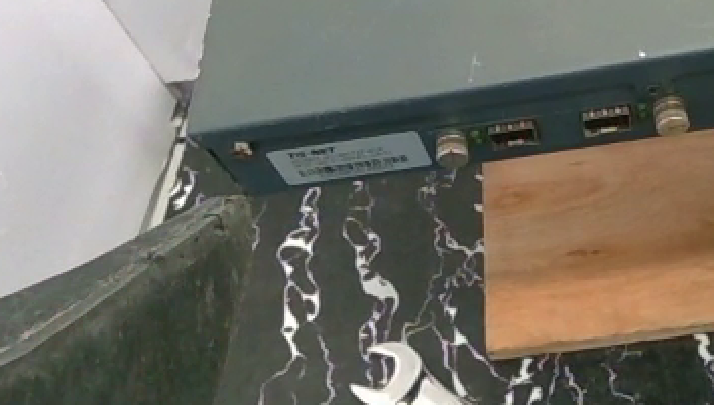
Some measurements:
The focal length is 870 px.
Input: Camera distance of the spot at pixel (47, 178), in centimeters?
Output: Its depth is about 66.4 centimeters.
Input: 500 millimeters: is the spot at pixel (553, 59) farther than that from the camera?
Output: no
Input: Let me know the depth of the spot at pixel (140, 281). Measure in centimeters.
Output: Roughly 11.6 centimeters from the viewpoint.
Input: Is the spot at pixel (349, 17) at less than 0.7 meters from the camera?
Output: yes
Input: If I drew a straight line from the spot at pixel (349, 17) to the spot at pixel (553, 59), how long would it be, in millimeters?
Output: Approximately 71 millimeters.
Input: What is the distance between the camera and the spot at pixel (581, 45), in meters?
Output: The spot at pixel (581, 45) sits about 0.245 meters away.
